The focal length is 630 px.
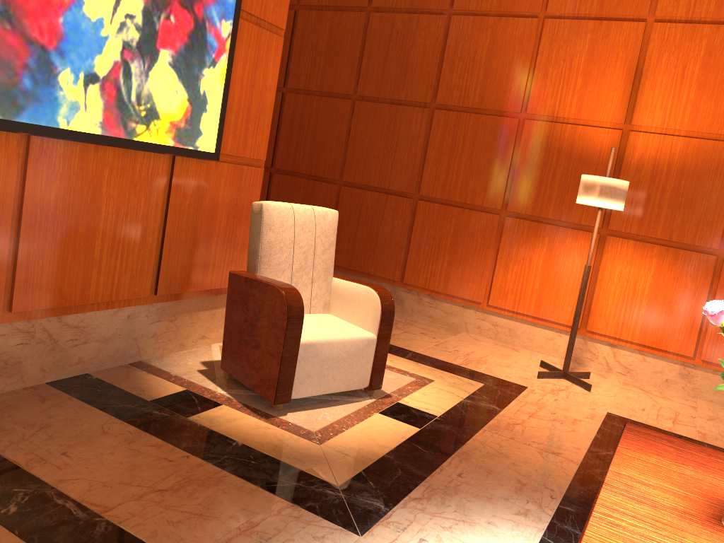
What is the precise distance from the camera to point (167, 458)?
7.90 feet

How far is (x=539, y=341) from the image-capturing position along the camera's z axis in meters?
5.11

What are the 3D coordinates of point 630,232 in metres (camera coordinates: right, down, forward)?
(2.02, -0.10, 4.72)

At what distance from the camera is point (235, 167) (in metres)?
3.68

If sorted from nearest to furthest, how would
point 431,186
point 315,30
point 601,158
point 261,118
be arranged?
point 261,118
point 601,158
point 431,186
point 315,30

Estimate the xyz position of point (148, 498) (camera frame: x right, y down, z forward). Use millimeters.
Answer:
(-723, 853, 2118)

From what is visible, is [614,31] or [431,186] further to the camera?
[431,186]

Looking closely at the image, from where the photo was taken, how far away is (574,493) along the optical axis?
2.70 m

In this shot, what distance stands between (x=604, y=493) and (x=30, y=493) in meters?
1.76

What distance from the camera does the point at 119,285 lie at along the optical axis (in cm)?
311

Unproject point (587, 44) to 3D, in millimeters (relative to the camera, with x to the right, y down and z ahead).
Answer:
(1744, -1556, 4836)

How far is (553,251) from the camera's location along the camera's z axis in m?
4.99

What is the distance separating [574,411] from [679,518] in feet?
7.91

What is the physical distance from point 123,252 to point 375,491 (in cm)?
167

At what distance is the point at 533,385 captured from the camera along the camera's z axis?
418 centimetres

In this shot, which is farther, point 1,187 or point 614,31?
point 614,31

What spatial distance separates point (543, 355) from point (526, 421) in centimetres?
166

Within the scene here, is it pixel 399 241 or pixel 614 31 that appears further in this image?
pixel 399 241

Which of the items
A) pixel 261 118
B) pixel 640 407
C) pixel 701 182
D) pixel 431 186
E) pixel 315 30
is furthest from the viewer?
pixel 315 30

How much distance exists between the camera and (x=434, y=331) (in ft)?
17.1

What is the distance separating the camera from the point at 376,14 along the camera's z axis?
570 cm

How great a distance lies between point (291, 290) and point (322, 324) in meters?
0.36

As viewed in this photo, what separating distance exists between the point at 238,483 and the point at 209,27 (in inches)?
86.8
